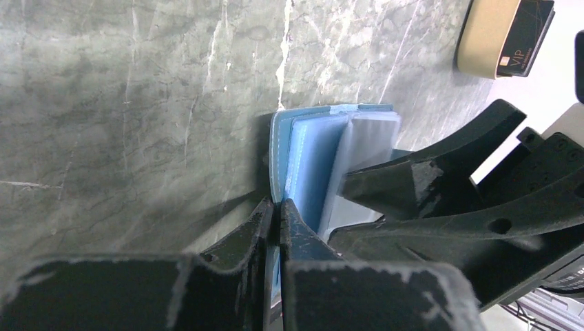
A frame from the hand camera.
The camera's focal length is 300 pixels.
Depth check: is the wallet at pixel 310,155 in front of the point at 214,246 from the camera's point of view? No
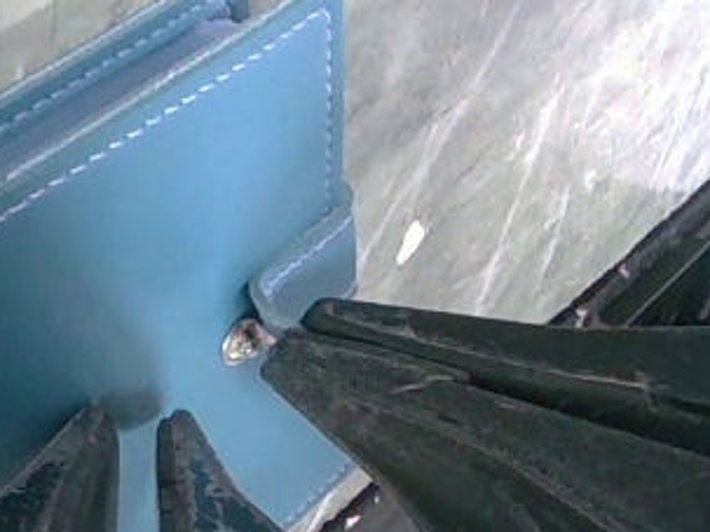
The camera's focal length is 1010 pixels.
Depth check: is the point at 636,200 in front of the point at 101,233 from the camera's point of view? No
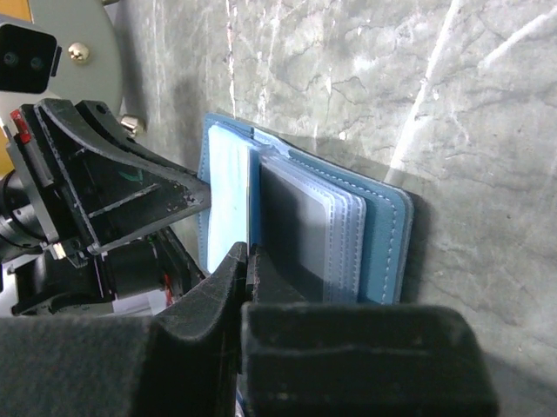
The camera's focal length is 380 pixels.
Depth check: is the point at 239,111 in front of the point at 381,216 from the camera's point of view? No
